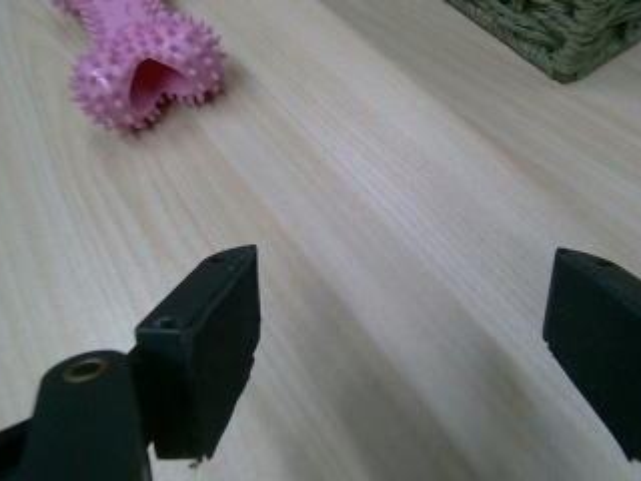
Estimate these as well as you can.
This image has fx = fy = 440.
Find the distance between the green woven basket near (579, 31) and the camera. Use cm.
14.0 centimetres.
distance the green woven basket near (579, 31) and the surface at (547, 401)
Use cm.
12.2 centimetres.
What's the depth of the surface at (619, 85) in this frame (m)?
0.156 metres.
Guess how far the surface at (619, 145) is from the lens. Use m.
0.144 metres.
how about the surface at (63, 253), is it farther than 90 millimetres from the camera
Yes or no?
Yes.
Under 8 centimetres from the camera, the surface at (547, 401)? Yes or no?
No.
